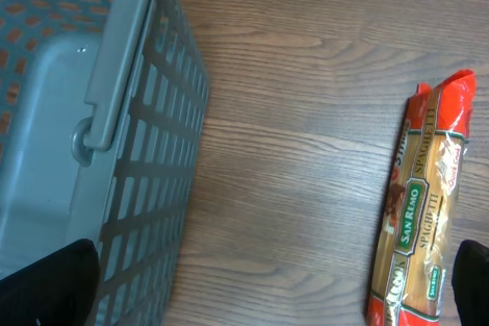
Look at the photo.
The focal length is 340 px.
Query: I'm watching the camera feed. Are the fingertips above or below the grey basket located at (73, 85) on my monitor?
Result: In the shot, the fingertips are below the grey basket located at (73, 85).
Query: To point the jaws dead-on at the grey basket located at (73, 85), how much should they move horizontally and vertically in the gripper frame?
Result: The gripper should go 261 mm to the left and 59 mm down.
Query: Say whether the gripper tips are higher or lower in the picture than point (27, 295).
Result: The gripper tips are higher in the picture.
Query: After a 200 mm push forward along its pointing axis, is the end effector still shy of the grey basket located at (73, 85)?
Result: yes
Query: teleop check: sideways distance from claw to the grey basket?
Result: Close to 261 mm to the left.
